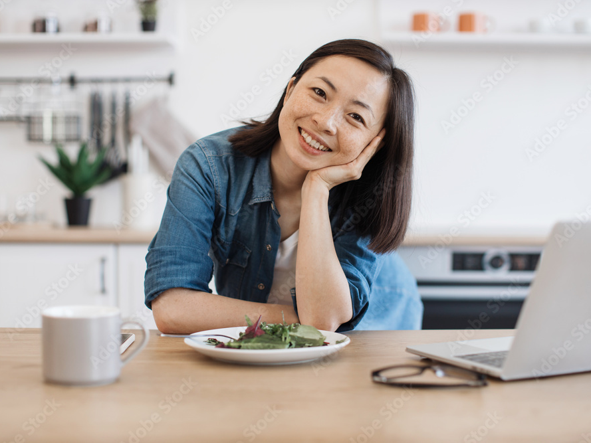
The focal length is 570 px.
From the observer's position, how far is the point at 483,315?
2.31 metres

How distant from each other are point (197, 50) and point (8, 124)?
987mm

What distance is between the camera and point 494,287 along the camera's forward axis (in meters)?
2.35

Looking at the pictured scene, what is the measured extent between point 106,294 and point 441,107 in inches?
70.3

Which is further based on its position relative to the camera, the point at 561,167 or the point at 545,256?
the point at 561,167

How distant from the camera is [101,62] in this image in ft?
9.04

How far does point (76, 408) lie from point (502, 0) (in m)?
2.78

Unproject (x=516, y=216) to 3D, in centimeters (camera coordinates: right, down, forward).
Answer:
(110, -3, 280)

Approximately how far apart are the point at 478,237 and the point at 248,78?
1.32 meters

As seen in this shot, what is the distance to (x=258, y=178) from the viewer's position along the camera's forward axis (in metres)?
1.34

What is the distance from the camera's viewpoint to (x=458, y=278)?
2344 mm

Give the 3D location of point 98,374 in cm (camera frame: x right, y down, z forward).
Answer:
(-23, 18, 65)

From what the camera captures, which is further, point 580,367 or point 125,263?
point 125,263

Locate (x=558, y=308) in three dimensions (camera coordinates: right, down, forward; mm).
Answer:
(312, 103, 669)

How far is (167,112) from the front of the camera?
106 inches

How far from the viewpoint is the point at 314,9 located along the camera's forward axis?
2748 millimetres

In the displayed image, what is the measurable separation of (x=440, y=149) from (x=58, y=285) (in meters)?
1.85

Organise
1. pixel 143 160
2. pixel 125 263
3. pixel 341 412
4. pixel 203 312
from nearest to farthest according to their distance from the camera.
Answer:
pixel 341 412
pixel 203 312
pixel 125 263
pixel 143 160

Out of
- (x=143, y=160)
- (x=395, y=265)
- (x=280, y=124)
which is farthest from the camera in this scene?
(x=143, y=160)

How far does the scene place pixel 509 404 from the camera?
0.63m

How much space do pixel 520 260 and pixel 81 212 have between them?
1.93 m

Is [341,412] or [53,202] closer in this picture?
[341,412]

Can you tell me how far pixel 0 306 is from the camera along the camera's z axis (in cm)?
226
